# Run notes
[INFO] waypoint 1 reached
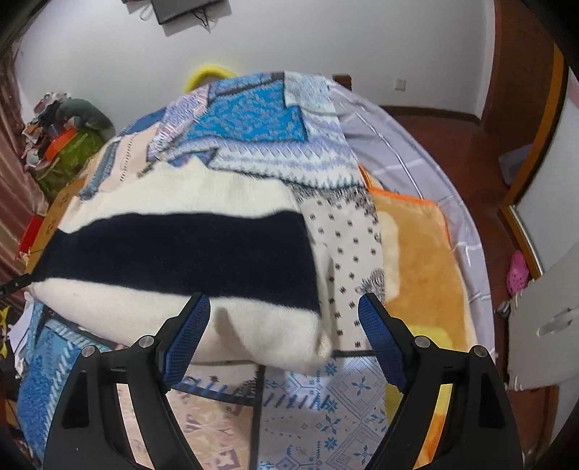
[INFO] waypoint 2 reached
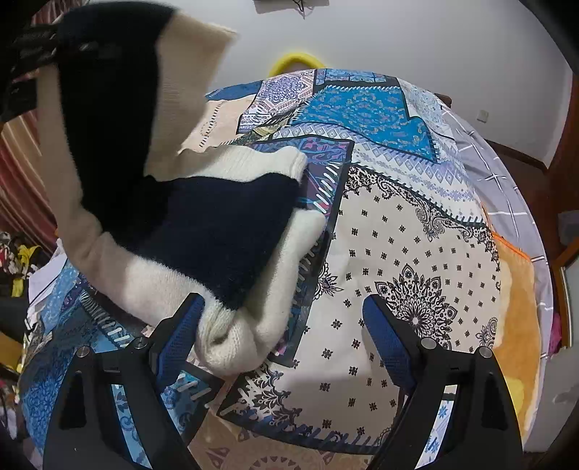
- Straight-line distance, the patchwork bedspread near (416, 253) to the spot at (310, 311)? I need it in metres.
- about 0.130 m
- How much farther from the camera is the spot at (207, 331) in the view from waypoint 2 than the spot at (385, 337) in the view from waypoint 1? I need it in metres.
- 0.024 m
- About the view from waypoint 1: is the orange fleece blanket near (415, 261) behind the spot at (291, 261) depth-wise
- yep
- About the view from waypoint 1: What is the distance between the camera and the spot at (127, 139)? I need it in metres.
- about 0.548 m
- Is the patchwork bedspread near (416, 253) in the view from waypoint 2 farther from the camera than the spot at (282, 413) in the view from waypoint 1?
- yep
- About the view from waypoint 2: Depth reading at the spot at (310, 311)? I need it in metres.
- about 0.152 m
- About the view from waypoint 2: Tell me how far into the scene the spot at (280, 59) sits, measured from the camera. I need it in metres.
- about 1.037 m
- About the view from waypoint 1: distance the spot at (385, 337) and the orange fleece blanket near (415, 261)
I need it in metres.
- about 0.190 m
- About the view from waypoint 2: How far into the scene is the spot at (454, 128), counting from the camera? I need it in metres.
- about 0.332 m
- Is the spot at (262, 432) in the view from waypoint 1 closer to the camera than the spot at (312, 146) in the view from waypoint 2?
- yep
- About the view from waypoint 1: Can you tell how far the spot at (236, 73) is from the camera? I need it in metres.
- about 1.083 m
